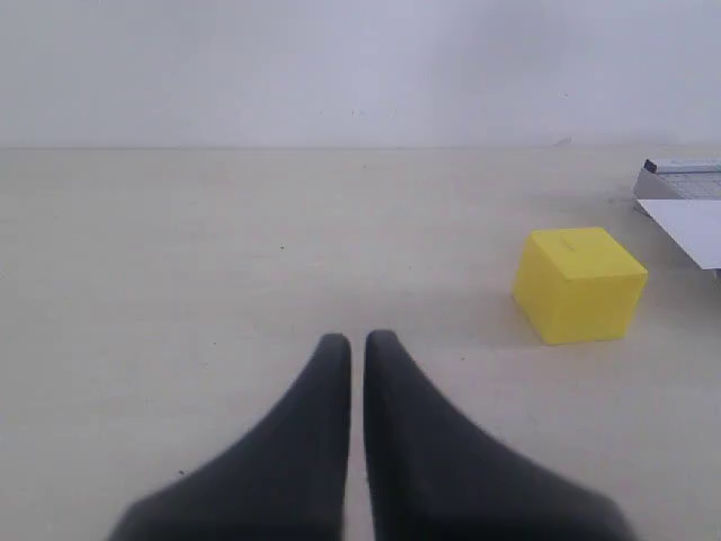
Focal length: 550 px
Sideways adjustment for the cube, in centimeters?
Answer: right: 14.1
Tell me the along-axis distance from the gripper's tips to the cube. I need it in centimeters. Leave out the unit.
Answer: 23.1
